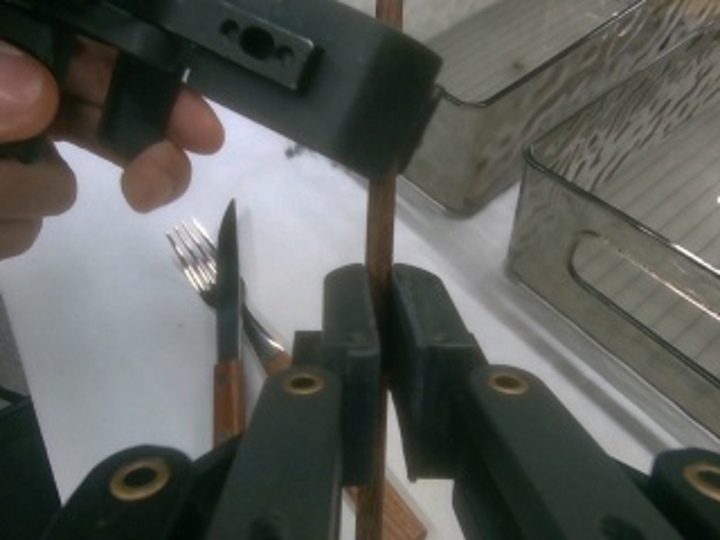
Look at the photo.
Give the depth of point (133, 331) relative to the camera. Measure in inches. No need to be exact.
I'd estimate 10 inches.
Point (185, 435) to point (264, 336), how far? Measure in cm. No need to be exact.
My estimate is 6 centimeters.
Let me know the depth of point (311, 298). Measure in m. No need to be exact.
0.26 meters or so.
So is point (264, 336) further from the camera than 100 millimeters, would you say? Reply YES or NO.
YES
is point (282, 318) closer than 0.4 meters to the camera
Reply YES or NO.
YES
